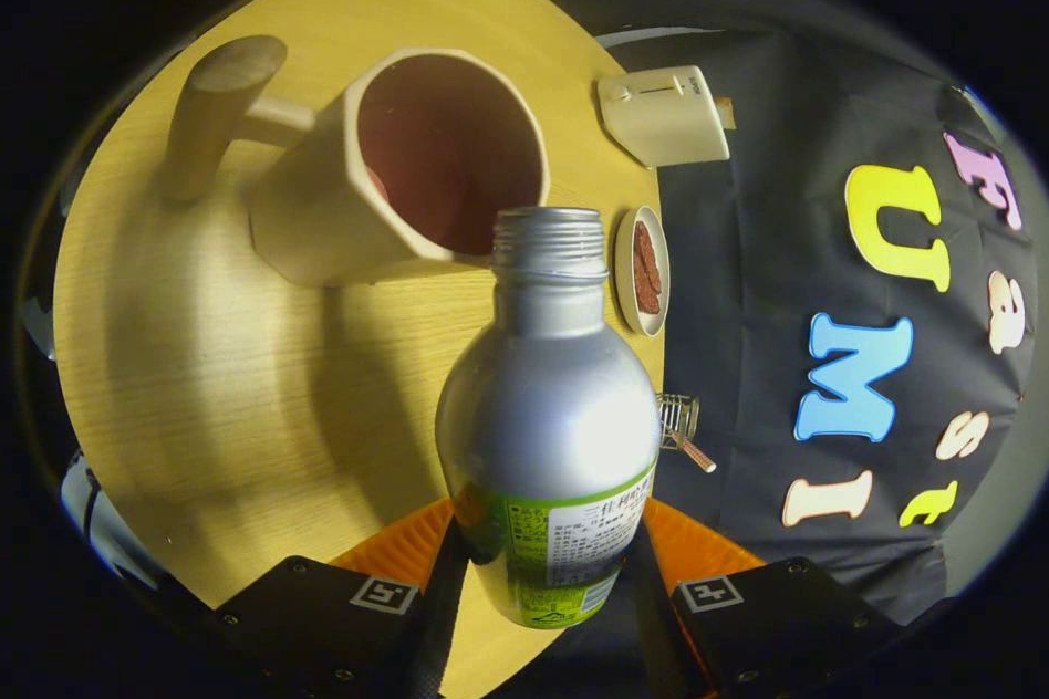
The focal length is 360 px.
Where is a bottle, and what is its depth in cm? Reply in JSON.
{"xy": [549, 418], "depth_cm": 7.7}
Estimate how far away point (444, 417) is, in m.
0.089
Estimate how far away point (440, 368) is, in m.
0.265
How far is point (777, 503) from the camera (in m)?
0.719
